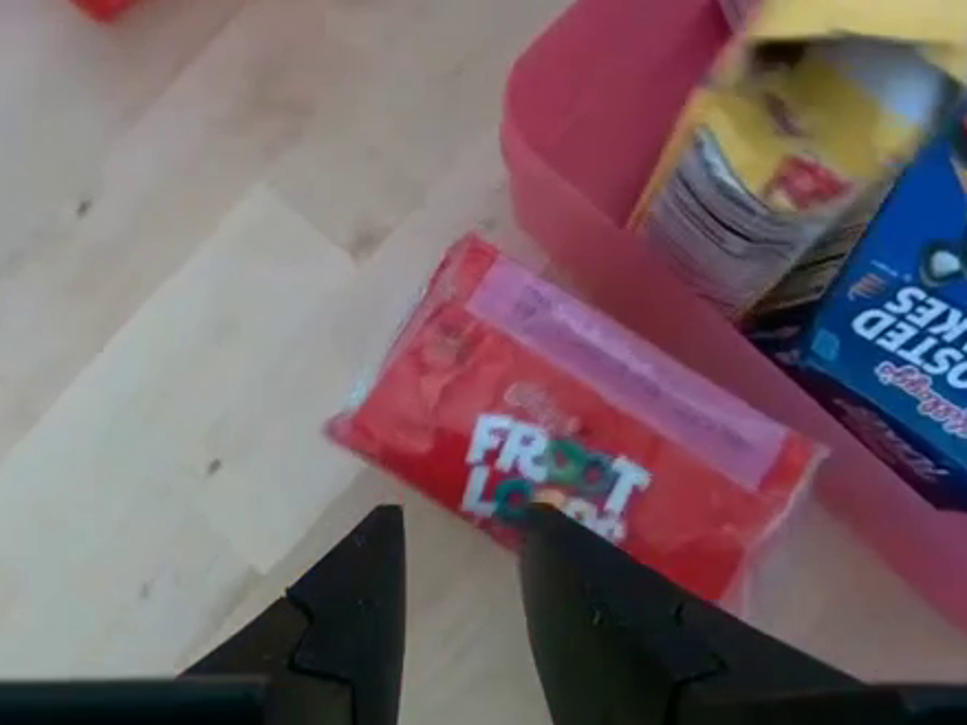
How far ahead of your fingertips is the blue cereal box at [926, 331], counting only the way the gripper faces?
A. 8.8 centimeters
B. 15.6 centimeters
A.
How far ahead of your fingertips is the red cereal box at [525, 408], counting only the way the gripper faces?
0.9 centimeters.
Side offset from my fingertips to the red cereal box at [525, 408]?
Right: 1.1 centimeters.
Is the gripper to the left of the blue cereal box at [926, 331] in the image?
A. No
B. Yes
B.
